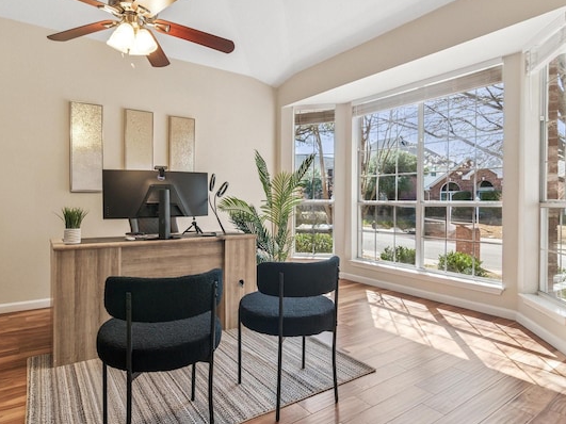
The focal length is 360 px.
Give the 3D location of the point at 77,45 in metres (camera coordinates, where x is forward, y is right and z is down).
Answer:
(3.85, -2.28, -1.85)

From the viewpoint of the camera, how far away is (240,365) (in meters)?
2.21

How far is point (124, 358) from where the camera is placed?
5.04 feet

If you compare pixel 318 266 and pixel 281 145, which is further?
pixel 281 145

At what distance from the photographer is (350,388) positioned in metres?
2.22

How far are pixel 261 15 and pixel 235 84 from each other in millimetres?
1236

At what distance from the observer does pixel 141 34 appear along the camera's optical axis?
8.04 feet

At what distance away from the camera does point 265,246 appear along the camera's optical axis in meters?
4.43

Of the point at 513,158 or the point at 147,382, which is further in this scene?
the point at 513,158

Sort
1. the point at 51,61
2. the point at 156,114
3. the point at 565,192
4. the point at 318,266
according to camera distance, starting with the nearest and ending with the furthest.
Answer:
the point at 318,266 < the point at 565,192 < the point at 51,61 < the point at 156,114

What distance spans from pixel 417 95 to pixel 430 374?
10.7ft

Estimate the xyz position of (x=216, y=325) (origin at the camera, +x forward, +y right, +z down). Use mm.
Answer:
(1817, -342, 584)

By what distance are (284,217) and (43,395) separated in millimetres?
2934

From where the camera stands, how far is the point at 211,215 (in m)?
4.87

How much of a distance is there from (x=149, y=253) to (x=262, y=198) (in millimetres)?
2892

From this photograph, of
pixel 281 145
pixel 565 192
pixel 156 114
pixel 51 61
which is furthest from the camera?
pixel 281 145

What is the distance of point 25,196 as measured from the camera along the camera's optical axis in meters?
3.60

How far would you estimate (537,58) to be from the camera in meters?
3.23

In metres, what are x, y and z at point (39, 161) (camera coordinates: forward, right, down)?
(3.67, -2.58, -0.54)

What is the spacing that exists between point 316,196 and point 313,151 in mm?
683

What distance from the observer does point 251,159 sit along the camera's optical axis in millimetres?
5332

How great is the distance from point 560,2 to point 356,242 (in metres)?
3.34

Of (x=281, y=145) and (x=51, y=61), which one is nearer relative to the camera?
(x=51, y=61)
